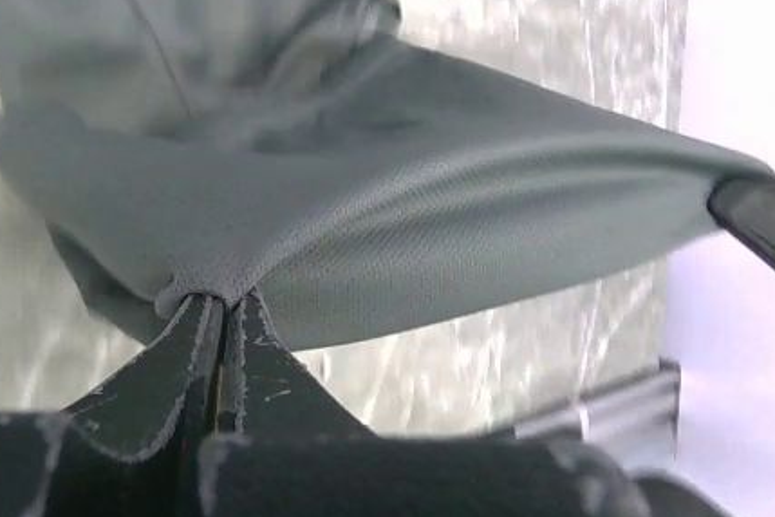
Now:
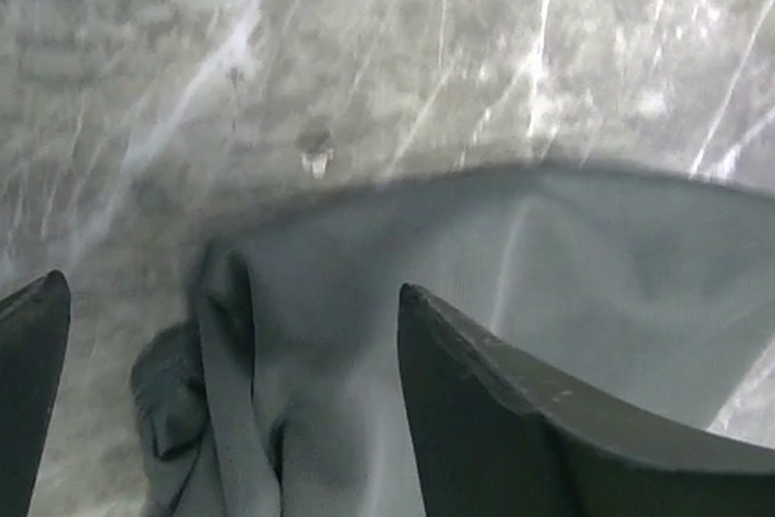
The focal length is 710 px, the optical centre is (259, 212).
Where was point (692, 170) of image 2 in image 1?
out of view
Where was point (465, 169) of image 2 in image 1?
out of view
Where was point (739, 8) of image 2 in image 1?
out of view
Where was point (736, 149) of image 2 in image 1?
out of view
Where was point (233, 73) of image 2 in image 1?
out of view
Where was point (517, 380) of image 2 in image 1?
on the gripper
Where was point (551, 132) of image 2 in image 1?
out of view
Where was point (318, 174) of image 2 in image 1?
out of view
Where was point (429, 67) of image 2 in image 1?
out of view
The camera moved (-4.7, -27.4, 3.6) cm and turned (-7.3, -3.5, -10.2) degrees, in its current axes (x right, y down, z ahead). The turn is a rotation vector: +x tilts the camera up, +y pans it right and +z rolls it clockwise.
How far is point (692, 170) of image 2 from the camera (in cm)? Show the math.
Match in image 1: out of view, so can't triangulate
Estimated depth ≈ 30.5 cm
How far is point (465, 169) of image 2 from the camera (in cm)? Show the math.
Match in image 1: out of view, so can't triangulate
Estimated depth ≈ 22.9 cm
